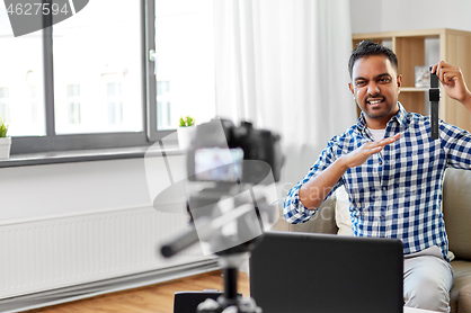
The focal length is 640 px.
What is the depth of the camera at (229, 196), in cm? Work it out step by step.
Opposite edges: (248, 122), (211, 253)
Actual size ≈ 14.1 cm
Size in the image = sqrt((248 - 211)^2 + (253 - 122)^2) = 136 px
Distance = focal length * actual size / size in the image = 640 * 14.1 / 136 = 66.4 cm
